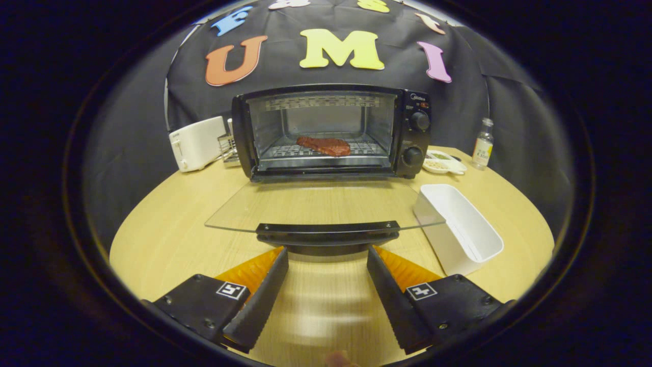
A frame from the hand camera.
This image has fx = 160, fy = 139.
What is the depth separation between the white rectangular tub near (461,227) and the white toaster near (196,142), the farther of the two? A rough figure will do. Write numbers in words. Eighteen centimetres
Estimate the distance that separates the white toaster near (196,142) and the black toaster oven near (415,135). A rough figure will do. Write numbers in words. Fifty-seven centimetres
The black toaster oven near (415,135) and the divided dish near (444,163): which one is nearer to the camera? The black toaster oven
